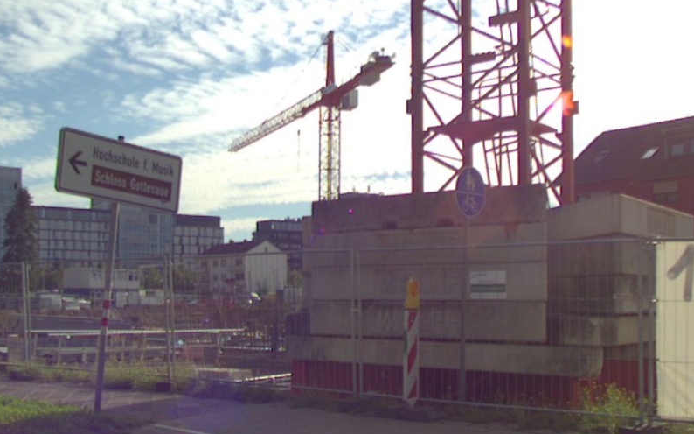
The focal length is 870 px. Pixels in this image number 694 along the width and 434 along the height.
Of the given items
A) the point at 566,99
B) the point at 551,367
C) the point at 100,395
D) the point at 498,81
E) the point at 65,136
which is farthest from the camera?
the point at 566,99

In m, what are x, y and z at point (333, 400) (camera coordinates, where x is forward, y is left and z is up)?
(11.61, 0.19, -2.39)

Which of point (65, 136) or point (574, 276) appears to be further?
point (574, 276)

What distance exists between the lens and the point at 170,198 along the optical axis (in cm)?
1055

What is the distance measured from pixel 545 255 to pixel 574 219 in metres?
1.45

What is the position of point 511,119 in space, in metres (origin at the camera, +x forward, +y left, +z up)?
(14.12, -2.53, 1.47)

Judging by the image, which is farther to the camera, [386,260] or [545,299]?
[386,260]

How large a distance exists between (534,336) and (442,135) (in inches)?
173

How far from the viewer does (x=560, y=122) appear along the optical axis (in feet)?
50.3

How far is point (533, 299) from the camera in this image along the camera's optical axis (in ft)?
38.6

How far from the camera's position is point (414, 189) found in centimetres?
1475

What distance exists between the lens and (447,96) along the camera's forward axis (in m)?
15.9

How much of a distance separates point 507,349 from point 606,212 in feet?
7.33

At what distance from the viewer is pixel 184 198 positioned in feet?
34.3

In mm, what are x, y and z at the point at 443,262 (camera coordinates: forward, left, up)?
(12545, -1332, -621)

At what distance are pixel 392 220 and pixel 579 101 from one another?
4396 mm

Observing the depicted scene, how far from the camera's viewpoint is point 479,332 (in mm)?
12153

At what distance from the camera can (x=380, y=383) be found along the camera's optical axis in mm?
14397

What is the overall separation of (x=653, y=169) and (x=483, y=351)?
5107 cm

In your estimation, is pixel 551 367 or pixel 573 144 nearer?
pixel 551 367

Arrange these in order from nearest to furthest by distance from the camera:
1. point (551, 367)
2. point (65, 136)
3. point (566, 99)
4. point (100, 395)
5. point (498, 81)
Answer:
point (65, 136), point (551, 367), point (100, 395), point (498, 81), point (566, 99)

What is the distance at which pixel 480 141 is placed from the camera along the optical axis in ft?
51.3

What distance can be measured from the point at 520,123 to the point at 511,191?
2.12 m
